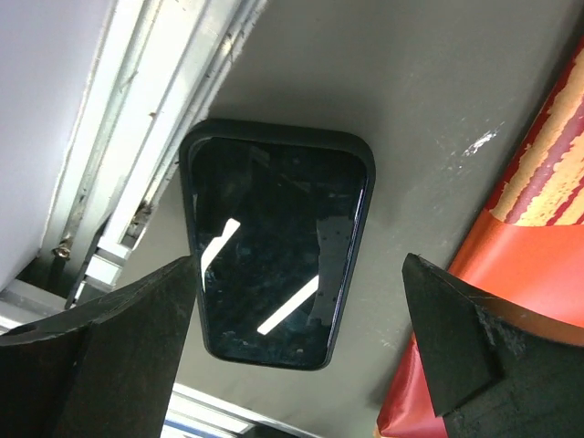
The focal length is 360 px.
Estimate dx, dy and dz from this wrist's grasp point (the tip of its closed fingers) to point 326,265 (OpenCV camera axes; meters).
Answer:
(0.013, 0.002, 0.014)

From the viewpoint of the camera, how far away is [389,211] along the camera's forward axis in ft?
0.509

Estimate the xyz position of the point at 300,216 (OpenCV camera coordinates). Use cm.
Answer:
(0.2, -0.1, 14.8)

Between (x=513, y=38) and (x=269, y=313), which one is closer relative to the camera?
(x=513, y=38)

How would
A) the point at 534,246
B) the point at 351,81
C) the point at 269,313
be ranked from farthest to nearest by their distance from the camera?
the point at 269,313 > the point at 534,246 > the point at 351,81

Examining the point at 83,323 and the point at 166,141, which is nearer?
the point at 83,323

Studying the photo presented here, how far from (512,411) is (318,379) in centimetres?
18.8

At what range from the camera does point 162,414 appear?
11.5cm

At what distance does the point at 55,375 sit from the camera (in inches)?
2.56

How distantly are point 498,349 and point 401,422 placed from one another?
19.0cm

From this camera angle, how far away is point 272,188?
0.462 feet

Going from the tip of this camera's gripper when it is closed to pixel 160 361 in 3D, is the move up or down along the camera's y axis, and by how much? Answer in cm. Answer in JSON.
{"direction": "down", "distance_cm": 2.6}

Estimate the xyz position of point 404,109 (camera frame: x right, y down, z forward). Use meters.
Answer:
(0.039, -0.040, 0.127)

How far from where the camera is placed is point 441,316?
4.29 inches

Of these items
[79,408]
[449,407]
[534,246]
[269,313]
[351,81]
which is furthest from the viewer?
[269,313]

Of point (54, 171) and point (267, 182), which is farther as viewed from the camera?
point (54, 171)

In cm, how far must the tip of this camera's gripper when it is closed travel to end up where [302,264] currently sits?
1.5

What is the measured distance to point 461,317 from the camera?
9.5 cm

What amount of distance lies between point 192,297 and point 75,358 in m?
0.074

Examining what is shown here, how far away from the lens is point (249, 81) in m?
0.126

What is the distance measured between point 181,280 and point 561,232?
154mm

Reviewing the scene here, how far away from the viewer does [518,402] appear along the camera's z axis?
70 mm

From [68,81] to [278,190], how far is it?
12.1 cm

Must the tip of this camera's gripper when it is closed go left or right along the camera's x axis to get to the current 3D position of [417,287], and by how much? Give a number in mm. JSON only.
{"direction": "right", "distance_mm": 43}

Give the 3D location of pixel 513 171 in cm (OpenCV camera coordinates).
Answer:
(8.1, -1.8, 13.2)

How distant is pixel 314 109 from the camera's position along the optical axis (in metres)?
0.130

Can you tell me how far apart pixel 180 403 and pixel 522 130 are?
0.293 meters
